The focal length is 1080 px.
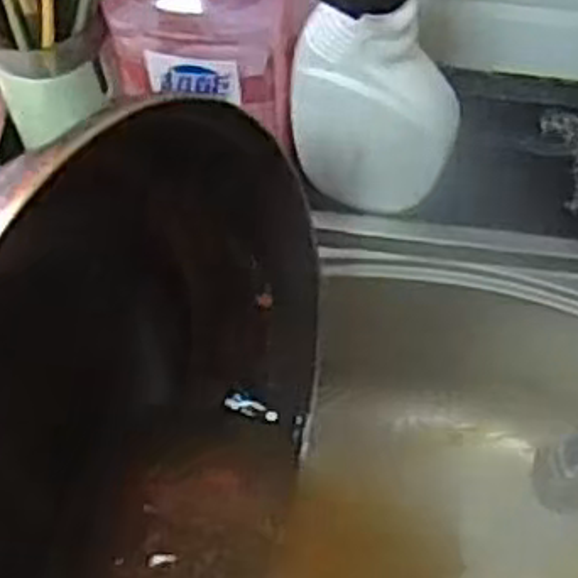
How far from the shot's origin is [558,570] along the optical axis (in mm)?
757

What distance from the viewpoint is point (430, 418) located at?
809mm

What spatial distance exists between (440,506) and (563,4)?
0.368m

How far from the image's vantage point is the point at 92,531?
0.562 metres

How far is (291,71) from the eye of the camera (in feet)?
1.958

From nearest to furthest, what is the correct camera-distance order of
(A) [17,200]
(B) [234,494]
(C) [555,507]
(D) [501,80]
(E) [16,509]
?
(A) [17,200] < (E) [16,509] < (B) [234,494] < (D) [501,80] < (C) [555,507]

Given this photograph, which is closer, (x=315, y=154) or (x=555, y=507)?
(x=315, y=154)

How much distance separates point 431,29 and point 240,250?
175 millimetres

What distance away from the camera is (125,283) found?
1.824ft

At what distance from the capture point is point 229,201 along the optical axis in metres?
0.570

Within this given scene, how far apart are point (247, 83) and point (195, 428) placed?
188 mm

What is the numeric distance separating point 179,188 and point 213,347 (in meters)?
0.091

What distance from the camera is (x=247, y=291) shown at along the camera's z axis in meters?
0.587

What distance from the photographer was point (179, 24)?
53.9cm

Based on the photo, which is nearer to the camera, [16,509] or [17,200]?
[17,200]

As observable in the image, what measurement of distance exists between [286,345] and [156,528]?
4.73 inches

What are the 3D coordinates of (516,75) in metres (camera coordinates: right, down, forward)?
(0.139, -0.131, 0.654)

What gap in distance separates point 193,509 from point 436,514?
0.261 meters

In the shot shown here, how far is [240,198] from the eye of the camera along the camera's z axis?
1.877ft

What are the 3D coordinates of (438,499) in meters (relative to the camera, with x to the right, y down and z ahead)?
(0.109, 0.153, 0.787)

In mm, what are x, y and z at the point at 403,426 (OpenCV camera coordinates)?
(85, 103, 810)

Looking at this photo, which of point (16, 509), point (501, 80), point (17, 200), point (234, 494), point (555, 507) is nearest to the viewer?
point (17, 200)

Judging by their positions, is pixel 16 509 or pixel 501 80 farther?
pixel 501 80
